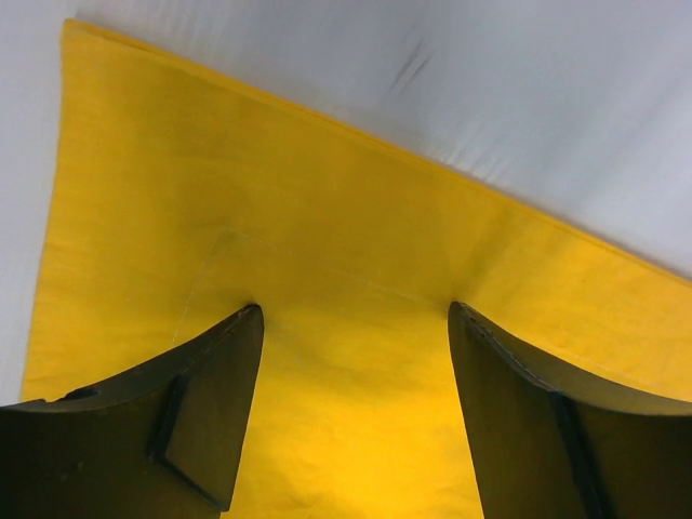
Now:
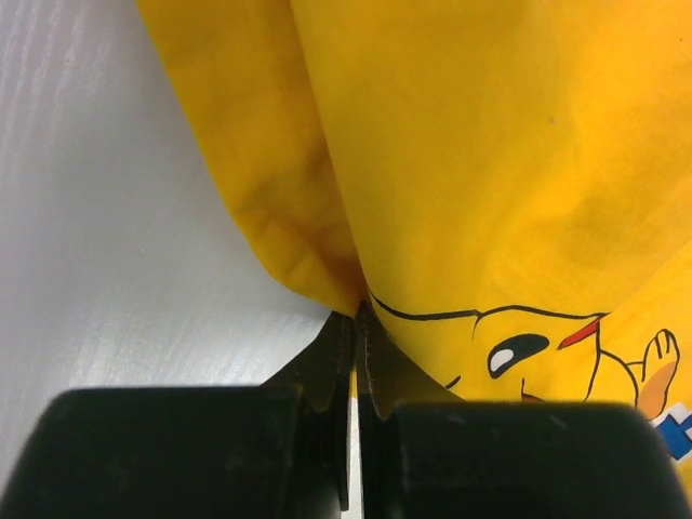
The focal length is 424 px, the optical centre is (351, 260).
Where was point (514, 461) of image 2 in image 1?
on the gripper
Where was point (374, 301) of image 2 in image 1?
moved
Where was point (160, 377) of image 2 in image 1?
out of view
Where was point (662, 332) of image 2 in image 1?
out of view
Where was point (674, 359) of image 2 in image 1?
out of view
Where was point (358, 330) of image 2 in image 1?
on the gripper
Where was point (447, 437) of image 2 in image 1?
on the gripper
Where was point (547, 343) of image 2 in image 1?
out of view
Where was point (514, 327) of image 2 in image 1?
out of view
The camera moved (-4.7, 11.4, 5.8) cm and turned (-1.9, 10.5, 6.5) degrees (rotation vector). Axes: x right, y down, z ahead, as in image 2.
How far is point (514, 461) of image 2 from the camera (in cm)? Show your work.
Match in image 1: it moves with the camera, so can't triangulate
Depth by eye: about 3.0 cm
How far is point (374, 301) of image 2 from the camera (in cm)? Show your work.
Match in image 1: it moved, so can't triangulate
Depth by eye: about 12.6 cm
